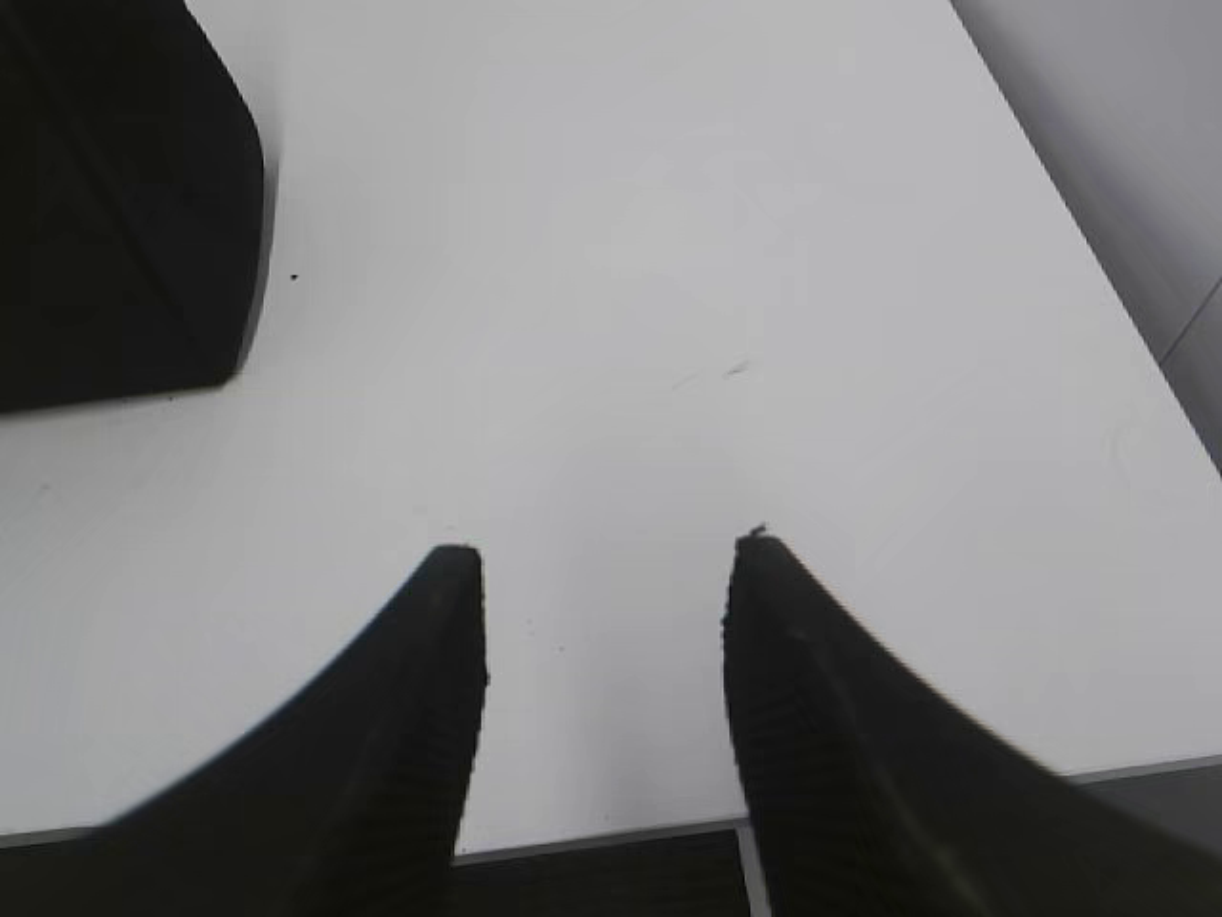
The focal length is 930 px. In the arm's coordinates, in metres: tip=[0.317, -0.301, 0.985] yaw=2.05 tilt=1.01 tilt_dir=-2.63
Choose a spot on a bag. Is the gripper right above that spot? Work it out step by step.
Bag: pixel (115, 213)
Spot straight below the gripper: (634, 868)
Offset right in the image ≈ -0.151 m
Offset up in the image ≈ 0.169 m
Image right, in the arm's axes = (cos(yaw), sin(yaw)) = (cos(2.05), sin(2.05)) = (-0.461, 0.887)
Image up, in the arm's axes = (-sin(yaw), cos(yaw)) = (-0.887, -0.461)
Move = offset right × image right + offset up × image up = -0.151 × (-0.461, 0.887) + 0.169 × (-0.887, -0.461) = (-0.080, -0.212) m
Goal = tip + move = (0.317, -0.301) + (-0.080, -0.212) = (0.237, -0.513) m
Length of the move = √((-0.080)² + (-0.212)²) = 0.227 m
Lined up (within 0.02 m)? 0.227 ≥ 0.02, so no
